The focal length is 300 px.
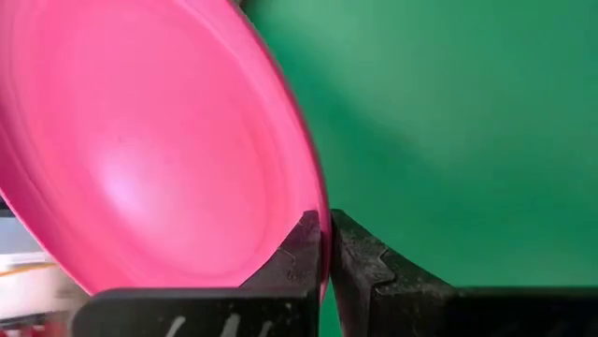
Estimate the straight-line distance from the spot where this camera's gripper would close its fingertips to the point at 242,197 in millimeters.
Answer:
50

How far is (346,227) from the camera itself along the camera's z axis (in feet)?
0.28

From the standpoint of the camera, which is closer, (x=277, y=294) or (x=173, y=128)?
(x=277, y=294)

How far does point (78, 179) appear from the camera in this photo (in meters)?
0.18

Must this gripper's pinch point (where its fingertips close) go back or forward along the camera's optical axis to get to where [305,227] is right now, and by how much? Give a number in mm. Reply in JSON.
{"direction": "back", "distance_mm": 24}

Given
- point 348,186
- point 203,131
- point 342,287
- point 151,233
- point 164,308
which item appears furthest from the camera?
point 348,186

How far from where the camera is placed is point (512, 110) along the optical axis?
184mm

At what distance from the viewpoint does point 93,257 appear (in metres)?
0.19

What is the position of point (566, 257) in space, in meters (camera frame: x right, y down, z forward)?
(0.144, 0.047, 0.163)

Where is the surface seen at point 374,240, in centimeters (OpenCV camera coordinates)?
(1.8, 1.7, 7.7)

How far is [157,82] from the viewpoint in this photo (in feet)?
0.45

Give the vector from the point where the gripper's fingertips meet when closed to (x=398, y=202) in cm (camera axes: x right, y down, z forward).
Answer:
(6.8, 0.6, 13.3)

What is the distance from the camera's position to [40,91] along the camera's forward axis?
0.541 ft

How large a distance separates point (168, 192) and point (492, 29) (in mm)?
222

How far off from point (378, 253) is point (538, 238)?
15.8 centimetres

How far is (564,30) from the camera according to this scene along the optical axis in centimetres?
16.6

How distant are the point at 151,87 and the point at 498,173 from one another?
20.4 centimetres

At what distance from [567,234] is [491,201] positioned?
4.0cm

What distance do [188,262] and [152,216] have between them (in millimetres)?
34

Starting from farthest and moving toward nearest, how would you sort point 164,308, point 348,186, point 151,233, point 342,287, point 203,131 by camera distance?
point 348,186
point 151,233
point 203,131
point 342,287
point 164,308

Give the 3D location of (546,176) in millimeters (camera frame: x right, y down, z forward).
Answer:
(140, 3, 171)

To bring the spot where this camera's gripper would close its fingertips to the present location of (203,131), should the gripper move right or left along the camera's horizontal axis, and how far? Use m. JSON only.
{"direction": "left", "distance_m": 0.055}

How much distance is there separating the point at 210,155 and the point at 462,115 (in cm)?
16.9

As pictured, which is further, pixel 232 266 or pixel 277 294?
pixel 232 266

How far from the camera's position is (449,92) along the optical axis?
0.21 m

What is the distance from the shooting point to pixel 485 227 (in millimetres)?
194

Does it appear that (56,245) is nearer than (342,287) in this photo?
No
